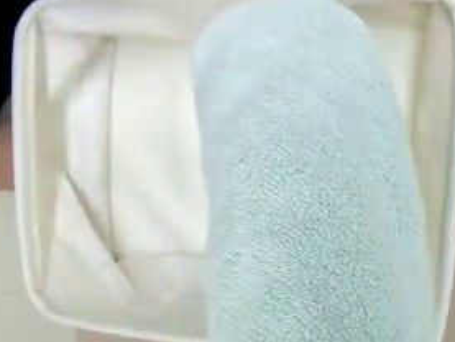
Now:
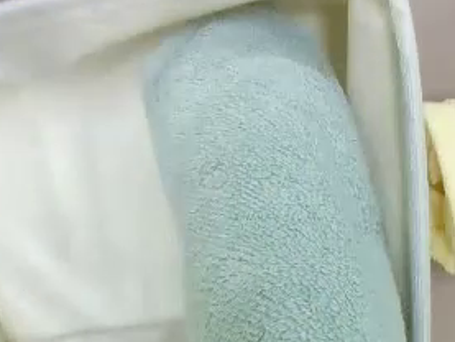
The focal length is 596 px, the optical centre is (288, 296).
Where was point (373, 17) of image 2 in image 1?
[444, 34]
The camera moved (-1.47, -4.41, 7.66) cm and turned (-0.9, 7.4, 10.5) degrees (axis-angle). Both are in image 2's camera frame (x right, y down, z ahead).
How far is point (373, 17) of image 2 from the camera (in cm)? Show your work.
Same point in image 1: (444, 34)
Lens distortion: too large to triangulate
Depth by eye: about 21.2 cm
